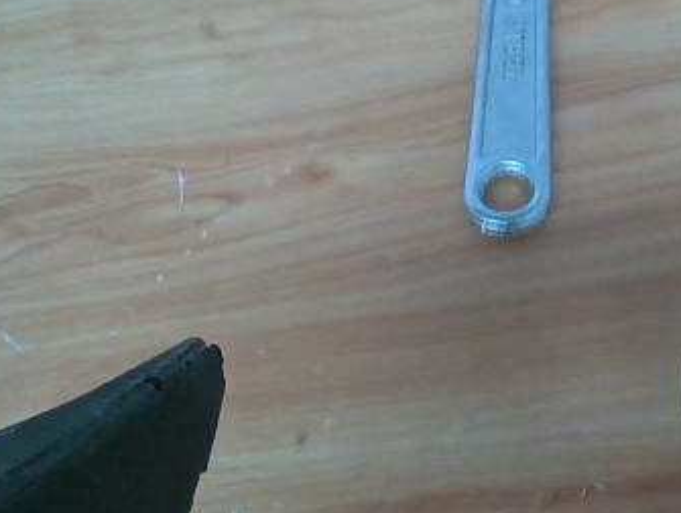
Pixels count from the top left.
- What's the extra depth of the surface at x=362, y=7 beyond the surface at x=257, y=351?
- about 57 millimetres
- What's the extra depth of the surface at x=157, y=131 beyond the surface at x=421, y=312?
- about 59 millimetres
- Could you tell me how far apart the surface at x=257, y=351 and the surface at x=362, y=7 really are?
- about 137 millimetres
